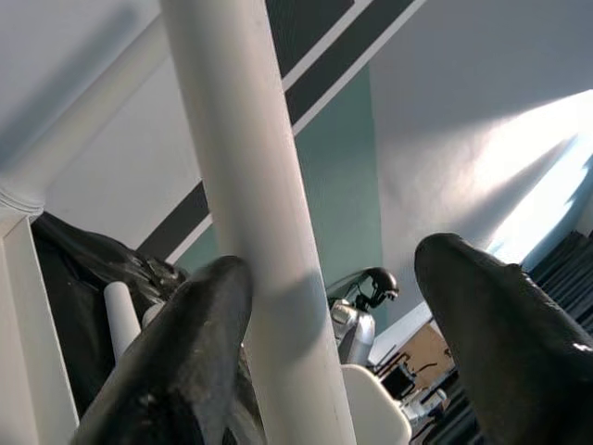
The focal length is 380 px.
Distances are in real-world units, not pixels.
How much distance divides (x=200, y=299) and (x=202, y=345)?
1.1 cm

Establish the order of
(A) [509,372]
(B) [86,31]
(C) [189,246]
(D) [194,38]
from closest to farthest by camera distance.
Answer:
1. (A) [509,372]
2. (D) [194,38]
3. (B) [86,31]
4. (C) [189,246]

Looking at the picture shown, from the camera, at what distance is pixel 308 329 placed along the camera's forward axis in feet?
0.358

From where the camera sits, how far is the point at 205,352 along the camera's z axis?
0.204 feet

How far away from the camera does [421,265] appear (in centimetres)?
10.1

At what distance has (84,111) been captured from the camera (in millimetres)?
399

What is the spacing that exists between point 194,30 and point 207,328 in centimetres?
7.9

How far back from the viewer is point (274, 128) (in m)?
0.106

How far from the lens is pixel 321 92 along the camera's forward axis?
752mm

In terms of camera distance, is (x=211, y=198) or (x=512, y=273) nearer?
(x=512, y=273)

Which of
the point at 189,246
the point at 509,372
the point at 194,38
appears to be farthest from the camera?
the point at 189,246

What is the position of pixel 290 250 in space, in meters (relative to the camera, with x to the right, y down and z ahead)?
(-0.002, 0.007, 0.107)

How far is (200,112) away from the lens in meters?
0.103

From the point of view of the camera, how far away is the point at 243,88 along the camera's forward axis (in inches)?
3.99

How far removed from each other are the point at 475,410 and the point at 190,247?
2.956 ft

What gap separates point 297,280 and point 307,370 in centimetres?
2.7

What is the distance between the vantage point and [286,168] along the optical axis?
10.8 cm

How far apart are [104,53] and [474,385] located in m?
0.612

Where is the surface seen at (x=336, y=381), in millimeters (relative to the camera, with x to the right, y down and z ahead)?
(12, 49, 116)

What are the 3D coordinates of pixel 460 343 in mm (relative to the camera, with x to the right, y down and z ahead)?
(34, 24, 76)

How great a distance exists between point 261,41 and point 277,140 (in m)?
0.028

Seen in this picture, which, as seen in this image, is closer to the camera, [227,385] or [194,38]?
[227,385]

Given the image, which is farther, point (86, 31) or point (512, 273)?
point (86, 31)
